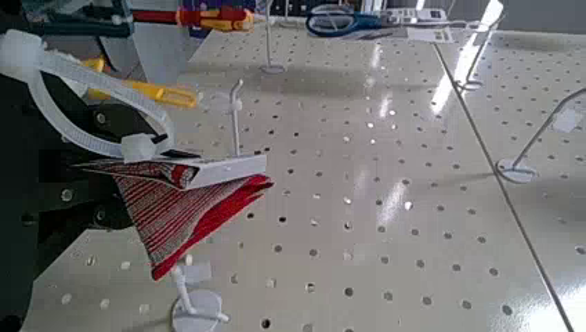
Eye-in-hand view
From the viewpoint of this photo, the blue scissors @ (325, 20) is 368mm away.
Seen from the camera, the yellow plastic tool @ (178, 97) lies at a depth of 252mm.
